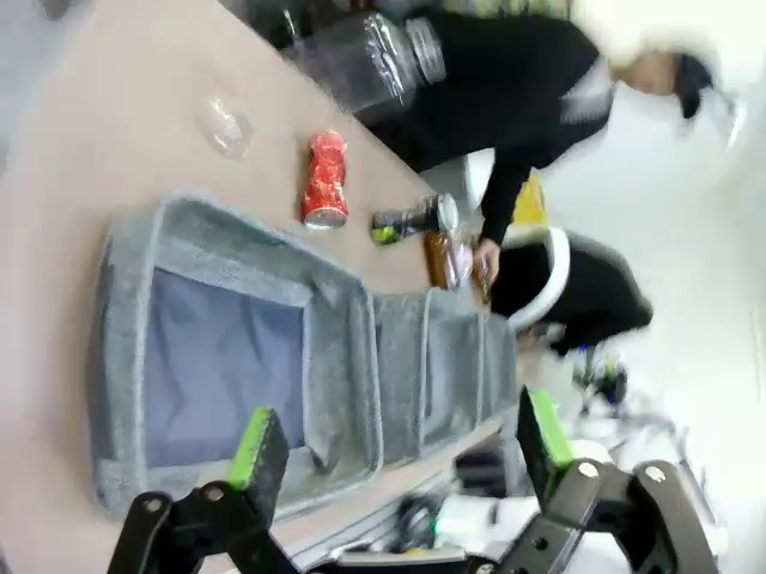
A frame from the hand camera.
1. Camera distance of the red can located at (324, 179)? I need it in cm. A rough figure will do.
~51 centimetres.
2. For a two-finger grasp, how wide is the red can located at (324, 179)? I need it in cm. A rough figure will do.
~5 centimetres.
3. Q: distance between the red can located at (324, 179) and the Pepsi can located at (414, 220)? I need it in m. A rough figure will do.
~0.18 metres.
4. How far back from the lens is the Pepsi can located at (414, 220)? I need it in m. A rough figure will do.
~0.63 metres.
